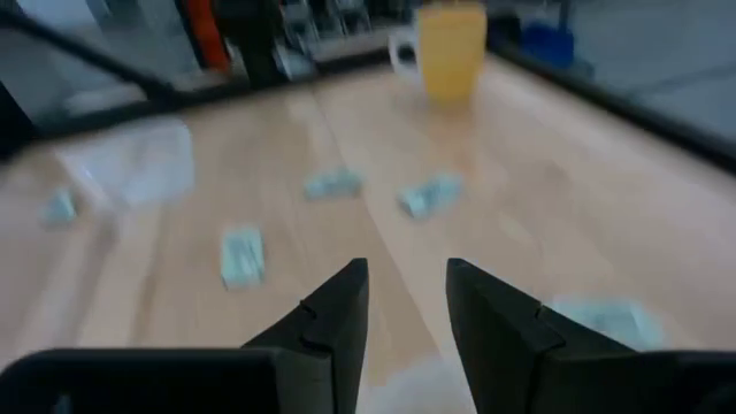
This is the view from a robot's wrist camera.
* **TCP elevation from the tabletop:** 127 mm
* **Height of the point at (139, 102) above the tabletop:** 25 mm
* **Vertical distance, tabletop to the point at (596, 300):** 0 mm
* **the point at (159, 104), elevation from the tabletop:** 19 mm
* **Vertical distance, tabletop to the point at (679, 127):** 18 mm
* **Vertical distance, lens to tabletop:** 211 mm
